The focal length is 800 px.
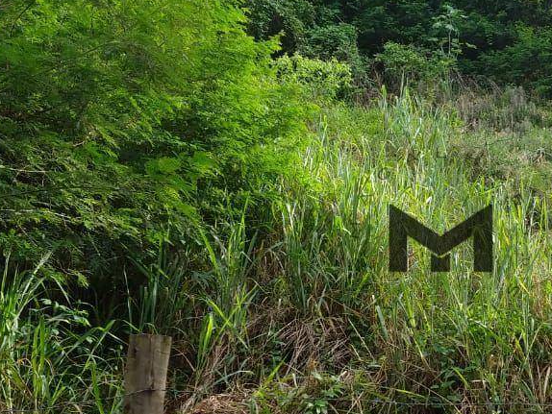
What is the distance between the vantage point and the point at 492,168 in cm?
730

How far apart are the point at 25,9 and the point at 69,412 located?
5.93ft

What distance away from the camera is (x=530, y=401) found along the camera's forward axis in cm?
360

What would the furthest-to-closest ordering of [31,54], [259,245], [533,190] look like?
[533,190]
[259,245]
[31,54]

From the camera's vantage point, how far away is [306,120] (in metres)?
5.45

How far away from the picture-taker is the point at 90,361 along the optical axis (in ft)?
13.0

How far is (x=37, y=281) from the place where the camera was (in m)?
4.07

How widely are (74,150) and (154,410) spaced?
1.94 metres

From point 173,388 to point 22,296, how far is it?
0.82m

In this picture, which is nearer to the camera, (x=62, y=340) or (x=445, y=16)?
(x=62, y=340)

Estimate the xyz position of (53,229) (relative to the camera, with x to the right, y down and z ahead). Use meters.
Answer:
(-1.04, 0.10, 4.04)

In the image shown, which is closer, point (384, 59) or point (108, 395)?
point (108, 395)

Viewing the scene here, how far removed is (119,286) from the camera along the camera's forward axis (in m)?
4.63

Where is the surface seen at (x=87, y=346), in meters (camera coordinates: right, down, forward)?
(-0.94, 0.71, 4.30)

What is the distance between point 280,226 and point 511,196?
1.90 meters

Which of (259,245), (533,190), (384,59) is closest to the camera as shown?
(259,245)

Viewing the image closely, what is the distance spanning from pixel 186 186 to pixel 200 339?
2.60 feet

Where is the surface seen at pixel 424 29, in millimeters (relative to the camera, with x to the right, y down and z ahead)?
(2191, -2628, 11670)

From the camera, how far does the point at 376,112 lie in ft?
25.8

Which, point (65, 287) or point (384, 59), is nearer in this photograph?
point (65, 287)

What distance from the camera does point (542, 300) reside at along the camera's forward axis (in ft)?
13.3

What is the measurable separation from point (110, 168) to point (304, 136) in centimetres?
154

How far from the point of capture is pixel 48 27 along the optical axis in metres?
3.64
